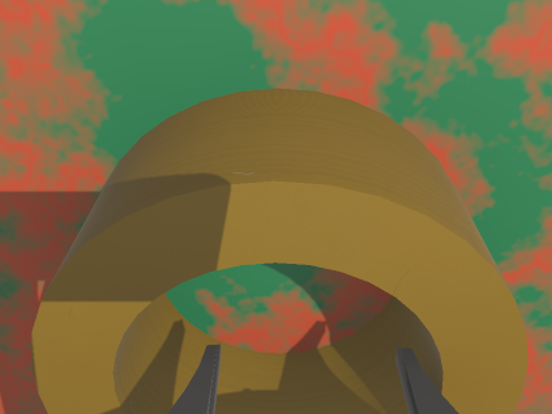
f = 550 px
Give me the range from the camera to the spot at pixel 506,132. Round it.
Seen from the camera, the spot at pixel 506,132 lies at a depth of 15 cm.
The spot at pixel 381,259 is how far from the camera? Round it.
The z-distance from the camera to the spot at pixel 381,259 is 11 cm.
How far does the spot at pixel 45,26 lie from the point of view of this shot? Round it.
The spot at pixel 45,26 appears at a camera distance of 13 cm.
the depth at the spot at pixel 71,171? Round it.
Relative to the camera, the spot at pixel 71,171 sits at a depth of 15 cm.
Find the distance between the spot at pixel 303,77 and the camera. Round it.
The spot at pixel 303,77 appears at a camera distance of 14 cm.
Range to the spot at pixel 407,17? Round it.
From the lens, the spot at pixel 407,17 is about 13 cm away.
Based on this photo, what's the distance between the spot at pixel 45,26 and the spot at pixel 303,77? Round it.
Going straight from the spot at pixel 45,26 to the spot at pixel 303,77 covers 6 cm.
